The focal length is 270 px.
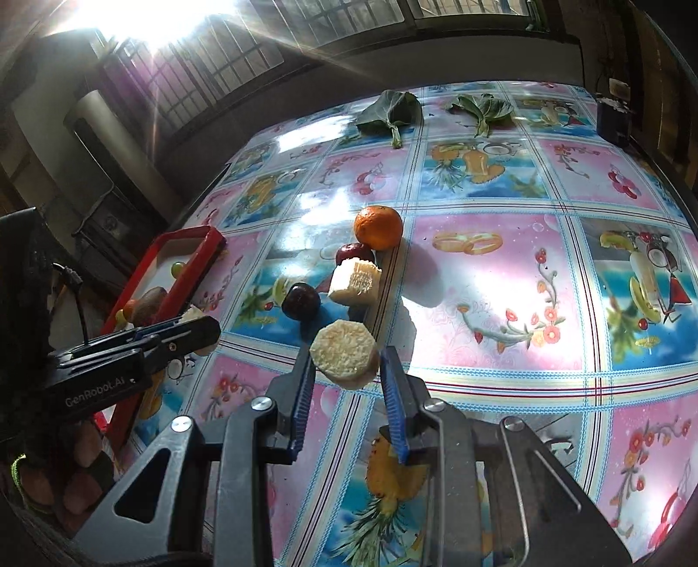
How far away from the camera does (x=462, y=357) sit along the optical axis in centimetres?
13.9

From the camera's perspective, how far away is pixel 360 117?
0.40 meters

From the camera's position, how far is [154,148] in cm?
144.3

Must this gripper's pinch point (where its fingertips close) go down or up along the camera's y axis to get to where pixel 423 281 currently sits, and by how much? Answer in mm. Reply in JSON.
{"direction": "up", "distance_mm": 40}

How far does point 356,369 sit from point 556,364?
11.4 centimetres

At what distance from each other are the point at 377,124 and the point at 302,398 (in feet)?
1.32

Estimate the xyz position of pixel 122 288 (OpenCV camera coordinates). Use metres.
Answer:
(-1.547, 0.003, 1.387)

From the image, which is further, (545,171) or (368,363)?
(545,171)

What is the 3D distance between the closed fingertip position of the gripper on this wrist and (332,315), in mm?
65

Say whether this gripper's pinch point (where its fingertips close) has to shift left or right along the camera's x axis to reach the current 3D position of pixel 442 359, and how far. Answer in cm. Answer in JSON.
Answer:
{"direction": "right", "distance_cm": 5.4}

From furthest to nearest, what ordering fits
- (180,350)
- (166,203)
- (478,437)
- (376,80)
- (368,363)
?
(166,203), (376,80), (180,350), (368,363), (478,437)

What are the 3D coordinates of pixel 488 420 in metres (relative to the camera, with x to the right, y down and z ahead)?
(0.074, 0.069, 0.113)

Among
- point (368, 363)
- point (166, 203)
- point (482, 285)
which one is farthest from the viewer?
point (166, 203)

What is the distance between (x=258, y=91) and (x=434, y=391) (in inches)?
61.13

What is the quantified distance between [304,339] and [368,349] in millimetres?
90

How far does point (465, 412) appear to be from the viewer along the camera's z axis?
120mm

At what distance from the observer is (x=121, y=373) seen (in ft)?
0.26

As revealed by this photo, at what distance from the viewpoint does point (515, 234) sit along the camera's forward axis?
169 mm

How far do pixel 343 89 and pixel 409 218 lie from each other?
46.39 inches

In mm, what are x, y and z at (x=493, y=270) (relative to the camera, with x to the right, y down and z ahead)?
(99, -11, 162)

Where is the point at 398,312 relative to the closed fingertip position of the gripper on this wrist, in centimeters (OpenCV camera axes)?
(3.3, -2.0, 4.4)

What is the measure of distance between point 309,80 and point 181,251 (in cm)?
113.8

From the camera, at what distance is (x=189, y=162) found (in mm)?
1531

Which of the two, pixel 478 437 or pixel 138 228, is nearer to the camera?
pixel 478 437

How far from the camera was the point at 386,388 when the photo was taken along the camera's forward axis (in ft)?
0.31

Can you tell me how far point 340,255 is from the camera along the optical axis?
0.639 feet

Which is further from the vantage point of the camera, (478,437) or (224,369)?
(224,369)
